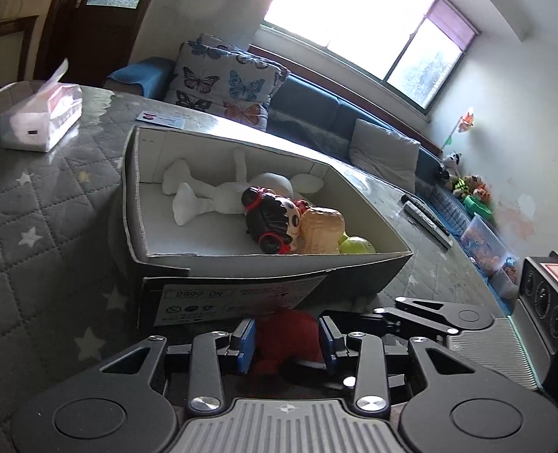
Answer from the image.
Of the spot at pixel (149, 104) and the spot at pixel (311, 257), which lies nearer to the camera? The spot at pixel (311, 257).
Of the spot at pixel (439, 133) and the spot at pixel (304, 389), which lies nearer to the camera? The spot at pixel (304, 389).
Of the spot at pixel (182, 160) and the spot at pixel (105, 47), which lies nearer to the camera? The spot at pixel (182, 160).
